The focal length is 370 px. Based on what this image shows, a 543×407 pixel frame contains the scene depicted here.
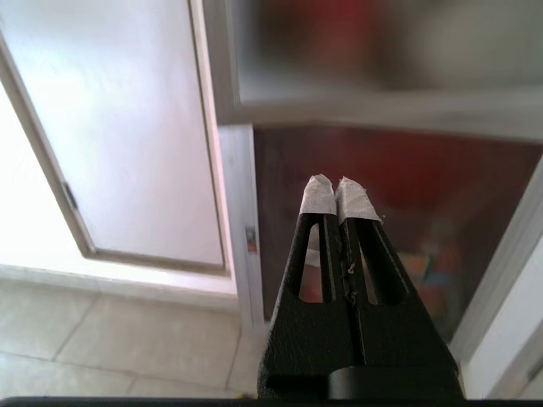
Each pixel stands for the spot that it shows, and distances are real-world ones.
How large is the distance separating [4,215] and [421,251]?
1.392 meters

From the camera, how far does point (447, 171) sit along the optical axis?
2.216ft

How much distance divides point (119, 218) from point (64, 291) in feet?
1.540

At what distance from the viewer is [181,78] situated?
93.1 centimetres

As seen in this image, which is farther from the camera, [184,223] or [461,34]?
[184,223]

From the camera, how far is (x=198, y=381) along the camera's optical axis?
1.201 m

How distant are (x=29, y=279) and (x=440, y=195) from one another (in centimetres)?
158.4

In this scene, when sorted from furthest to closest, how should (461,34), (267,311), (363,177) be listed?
1. (267,311)
2. (363,177)
3. (461,34)

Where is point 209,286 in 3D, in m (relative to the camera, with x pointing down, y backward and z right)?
(0.302, -1.346, -0.223)

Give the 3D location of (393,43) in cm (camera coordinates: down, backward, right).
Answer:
(-21.0, -46.0, 16.1)

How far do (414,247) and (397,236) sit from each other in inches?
1.99

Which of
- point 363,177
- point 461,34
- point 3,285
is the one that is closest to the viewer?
point 461,34

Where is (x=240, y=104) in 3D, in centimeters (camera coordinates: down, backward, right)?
(-13.1, -48.7, -4.0)

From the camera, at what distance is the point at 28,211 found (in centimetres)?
130.8

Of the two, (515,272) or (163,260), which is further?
(163,260)

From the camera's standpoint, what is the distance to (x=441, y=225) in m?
0.751

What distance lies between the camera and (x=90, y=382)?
1220 millimetres

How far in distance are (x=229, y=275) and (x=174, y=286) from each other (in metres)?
0.237

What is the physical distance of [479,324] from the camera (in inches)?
34.07

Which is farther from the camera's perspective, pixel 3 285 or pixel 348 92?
pixel 3 285

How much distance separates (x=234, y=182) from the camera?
2.652 feet

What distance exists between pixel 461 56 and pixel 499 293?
0.575 metres

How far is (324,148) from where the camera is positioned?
713 mm
